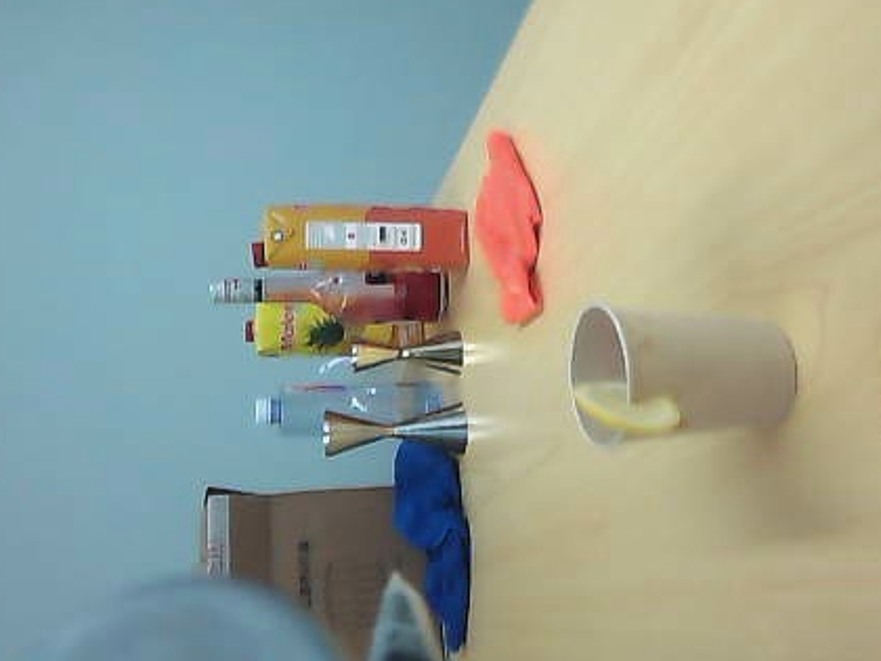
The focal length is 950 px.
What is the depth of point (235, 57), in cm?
258.5
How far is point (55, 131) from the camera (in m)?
2.459
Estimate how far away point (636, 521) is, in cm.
65.5
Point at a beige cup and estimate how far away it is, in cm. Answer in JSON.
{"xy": [722, 368], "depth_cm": 46.2}
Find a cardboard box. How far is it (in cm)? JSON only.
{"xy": [326, 546], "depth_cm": 124.3}
